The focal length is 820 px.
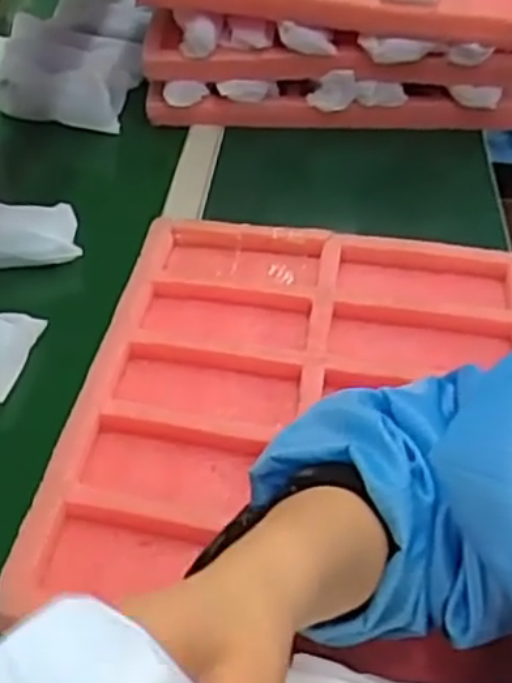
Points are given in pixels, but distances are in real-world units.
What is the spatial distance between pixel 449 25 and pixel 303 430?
2.016 feet

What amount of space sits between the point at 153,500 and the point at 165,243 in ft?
1.020

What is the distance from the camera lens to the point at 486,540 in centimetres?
38.7

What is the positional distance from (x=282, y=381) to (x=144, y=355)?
113 millimetres

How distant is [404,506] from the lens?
42.0 centimetres

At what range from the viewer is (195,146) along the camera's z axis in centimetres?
102.7

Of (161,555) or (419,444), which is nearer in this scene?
(419,444)

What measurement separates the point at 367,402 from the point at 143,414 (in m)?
0.181

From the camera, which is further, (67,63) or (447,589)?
(67,63)

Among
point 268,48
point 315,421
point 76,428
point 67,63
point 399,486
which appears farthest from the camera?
point 67,63

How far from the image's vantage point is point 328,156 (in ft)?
3.344

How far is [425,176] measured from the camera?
1034mm

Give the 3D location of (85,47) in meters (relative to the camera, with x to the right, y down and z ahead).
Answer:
(-0.234, -0.403, 1.097)

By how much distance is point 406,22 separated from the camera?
912mm

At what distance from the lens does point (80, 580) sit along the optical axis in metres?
0.504

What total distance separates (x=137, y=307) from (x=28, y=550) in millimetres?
255

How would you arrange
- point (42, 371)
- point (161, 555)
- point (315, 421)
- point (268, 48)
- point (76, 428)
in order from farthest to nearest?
1. point (268, 48)
2. point (42, 371)
3. point (76, 428)
4. point (161, 555)
5. point (315, 421)

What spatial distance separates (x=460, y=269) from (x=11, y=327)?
1.308 ft

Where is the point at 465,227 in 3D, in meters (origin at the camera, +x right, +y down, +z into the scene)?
(0.248, -0.139, 1.049)

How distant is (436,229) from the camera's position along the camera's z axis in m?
1.051

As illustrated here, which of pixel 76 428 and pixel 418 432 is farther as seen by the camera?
pixel 76 428

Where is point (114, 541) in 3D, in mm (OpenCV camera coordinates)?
(-93, 130, 530)

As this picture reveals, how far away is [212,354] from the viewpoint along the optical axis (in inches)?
25.67
